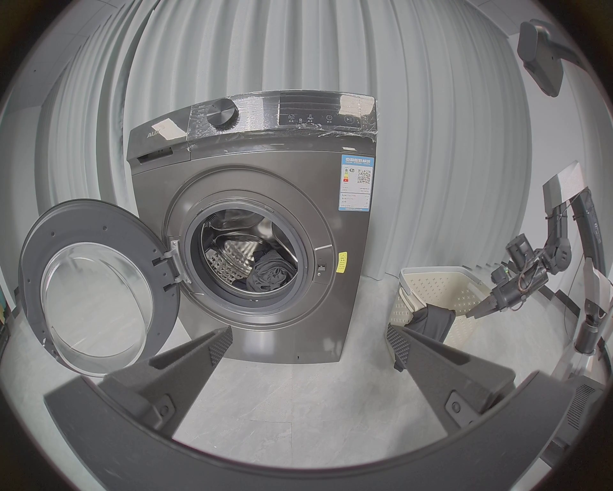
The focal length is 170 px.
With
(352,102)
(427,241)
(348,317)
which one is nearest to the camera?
(352,102)

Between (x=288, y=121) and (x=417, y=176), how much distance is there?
3.026 feet

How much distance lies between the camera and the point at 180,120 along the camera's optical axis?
244 mm

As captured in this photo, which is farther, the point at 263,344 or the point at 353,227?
the point at 263,344

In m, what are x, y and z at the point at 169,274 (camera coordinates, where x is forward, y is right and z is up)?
(0.347, -0.350, -0.076)

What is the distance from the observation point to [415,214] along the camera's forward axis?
907 millimetres

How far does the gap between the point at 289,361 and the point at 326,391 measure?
7.05 inches

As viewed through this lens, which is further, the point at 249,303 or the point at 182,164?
the point at 249,303

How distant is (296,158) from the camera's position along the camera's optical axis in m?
0.289

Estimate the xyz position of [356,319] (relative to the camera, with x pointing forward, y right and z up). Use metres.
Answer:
(0.797, 0.264, -0.389)

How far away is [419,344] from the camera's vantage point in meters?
0.063

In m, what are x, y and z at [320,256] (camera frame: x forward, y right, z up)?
(0.383, 0.033, -0.027)

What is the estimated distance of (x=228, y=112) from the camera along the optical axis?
0.236 metres

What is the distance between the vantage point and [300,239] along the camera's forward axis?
36.3cm

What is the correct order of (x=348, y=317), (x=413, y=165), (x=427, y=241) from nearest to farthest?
1. (x=348, y=317)
2. (x=413, y=165)
3. (x=427, y=241)

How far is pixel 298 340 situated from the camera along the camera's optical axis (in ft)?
1.637

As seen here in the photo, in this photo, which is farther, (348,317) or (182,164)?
(348,317)

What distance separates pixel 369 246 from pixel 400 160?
561 millimetres

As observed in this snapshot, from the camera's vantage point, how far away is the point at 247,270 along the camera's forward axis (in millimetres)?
728

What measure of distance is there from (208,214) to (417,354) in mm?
404

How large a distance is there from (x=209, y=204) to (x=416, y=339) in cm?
39.7

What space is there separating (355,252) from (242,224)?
1.554ft

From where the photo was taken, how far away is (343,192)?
0.317m
